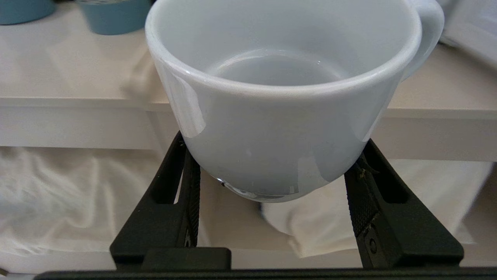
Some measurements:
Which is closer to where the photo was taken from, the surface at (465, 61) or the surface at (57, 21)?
The surface at (465, 61)

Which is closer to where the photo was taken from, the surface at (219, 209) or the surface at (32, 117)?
The surface at (32, 117)

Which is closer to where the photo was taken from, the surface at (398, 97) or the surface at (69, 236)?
The surface at (398, 97)

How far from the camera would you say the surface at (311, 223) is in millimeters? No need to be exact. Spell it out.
Six hundred forty-two millimetres

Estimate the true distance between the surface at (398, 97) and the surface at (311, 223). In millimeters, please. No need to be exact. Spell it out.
Four hundred thirty-six millimetres

